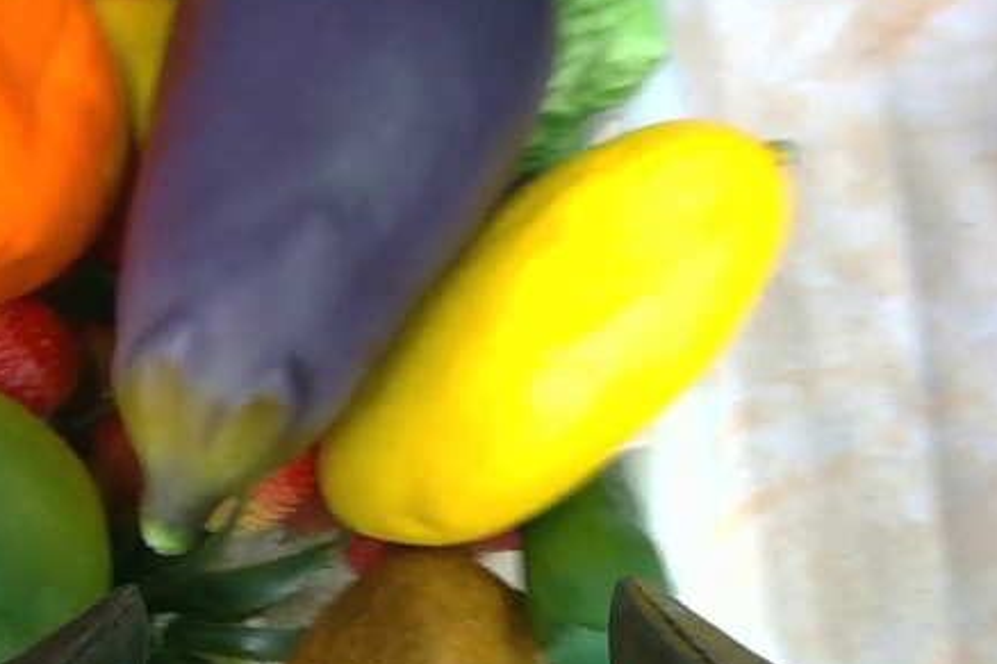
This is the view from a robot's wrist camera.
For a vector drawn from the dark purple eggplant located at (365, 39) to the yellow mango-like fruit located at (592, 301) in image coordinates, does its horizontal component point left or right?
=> Right
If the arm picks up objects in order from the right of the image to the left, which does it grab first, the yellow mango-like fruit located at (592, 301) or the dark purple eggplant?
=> The yellow mango-like fruit
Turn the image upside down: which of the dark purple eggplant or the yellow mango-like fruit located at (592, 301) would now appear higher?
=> The yellow mango-like fruit
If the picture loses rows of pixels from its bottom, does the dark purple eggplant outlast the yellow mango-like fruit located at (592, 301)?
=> Yes
